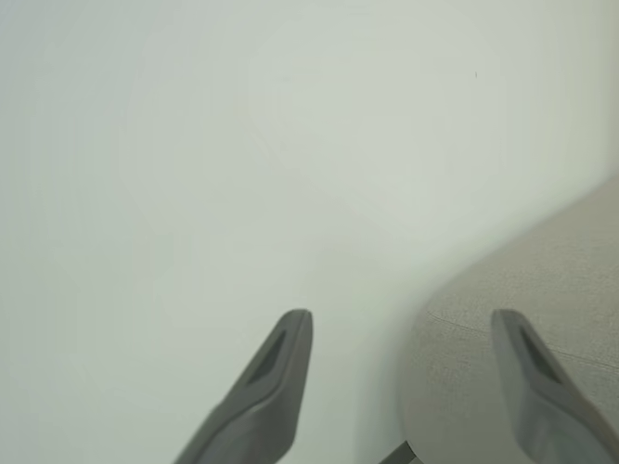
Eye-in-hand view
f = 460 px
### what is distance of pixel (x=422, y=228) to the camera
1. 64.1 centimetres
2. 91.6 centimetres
1

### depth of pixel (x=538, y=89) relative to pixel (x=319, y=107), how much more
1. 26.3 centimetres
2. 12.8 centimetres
1

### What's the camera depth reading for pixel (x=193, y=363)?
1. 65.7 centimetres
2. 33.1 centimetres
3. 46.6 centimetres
3

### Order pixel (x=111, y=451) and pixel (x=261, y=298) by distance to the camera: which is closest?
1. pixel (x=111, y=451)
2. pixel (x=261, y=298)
1

